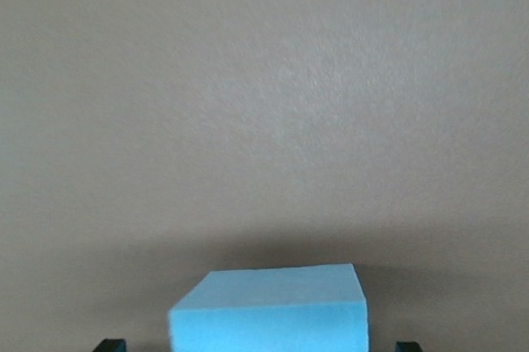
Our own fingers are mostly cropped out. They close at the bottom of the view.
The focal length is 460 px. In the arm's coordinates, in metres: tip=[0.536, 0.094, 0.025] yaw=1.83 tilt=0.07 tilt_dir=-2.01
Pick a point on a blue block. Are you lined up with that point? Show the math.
Blue block: pixel (270, 343)
Spot straight below the gripper: (262, 350)
Error right in the picture ≈ 0.007 m
Error up in the picture ≈ 0.017 m
Picture right, in the arm's axes = (cos(yaw), sin(yaw)) = (cos(1.83), sin(1.83)) = (-0.256, 0.967)
Picture up, in the arm's axes = (-sin(yaw), cos(yaw)) = (-0.967, -0.256)
Move = error right × picture right + error up × picture up = 0.007 × (-0.256, 0.967) + 0.017 × (-0.967, -0.256) = (-0.018, 0.002) m
Target = tip + move = (0.536, 0.094) + (-0.018, 0.002) = (0.518, 0.096) m
Length of the move = √((-0.018)² + 0.002²) = 0.018 m
Lined up (within 0.02 m)? 0.018 < 0.02, so yes
